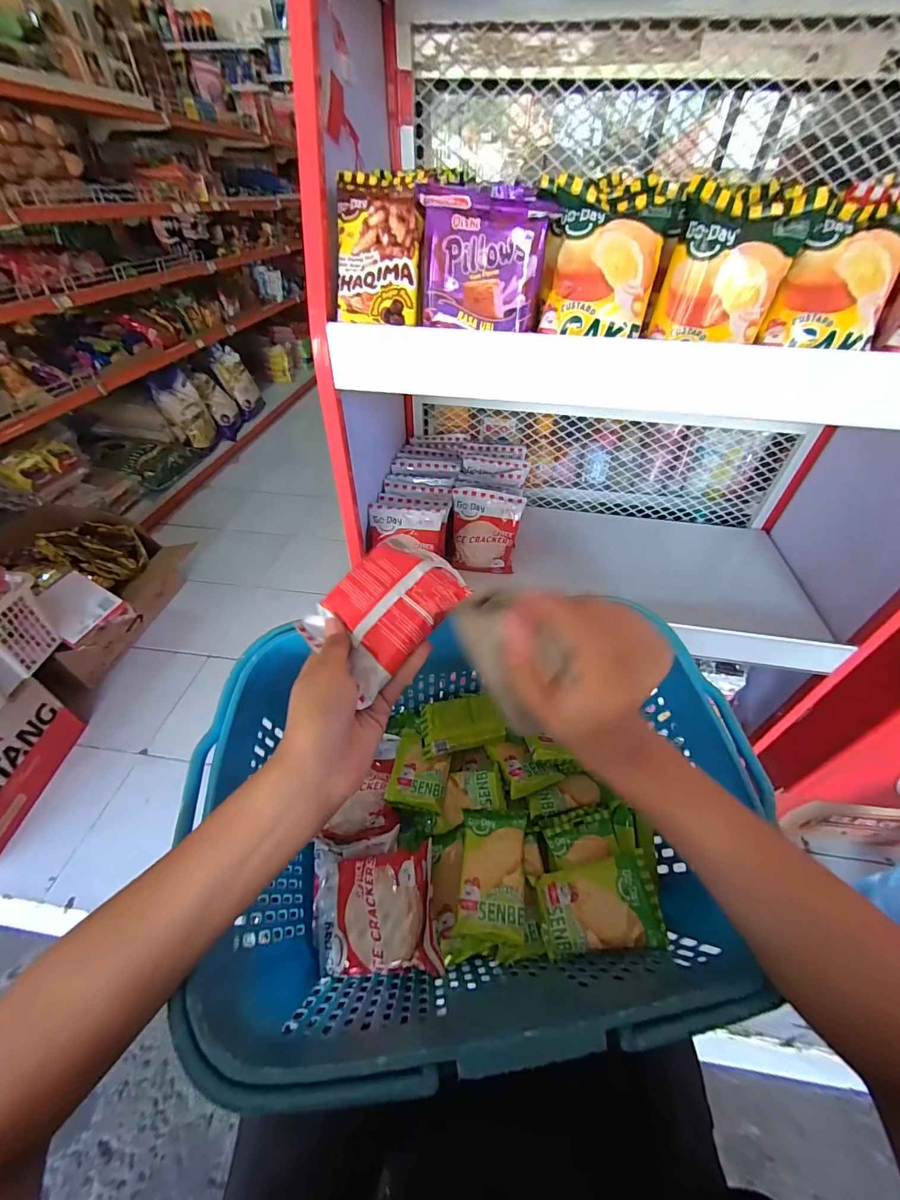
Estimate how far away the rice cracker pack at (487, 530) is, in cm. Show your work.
Endpoints: (487, 489), (487, 573)
Actual size ≈ 11.5 cm
Size in pixels = 573 − 489 = 84 px
Focal length ≈ 420 px
Depth = focal length × actual size ÷ size in pixels = 420 × 11.5 ÷ 84 = 57.5 cm
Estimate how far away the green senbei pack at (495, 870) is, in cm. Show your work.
Endpoints: (498, 812), (491, 942)
Actual size ≈ 11.2 cm
Size in pixels = √((498 − 491)² + (942 − 812)²) = 130 px
Depth = focal length × actual size ÷ size in pixels = 420 × 11.2 ÷ 130 = 36.2 cm
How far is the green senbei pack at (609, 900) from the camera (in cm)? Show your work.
Endpoints: (538, 914), (658, 898)
Actual size ≈ 9.8 cm
Size in pixels = √((658 − 538)² + (914 − 898)²) = 121 px
Depth = focal length × actual size ÷ size in pixels = 420 × 9.8 ÷ 121 = 34.0 cm
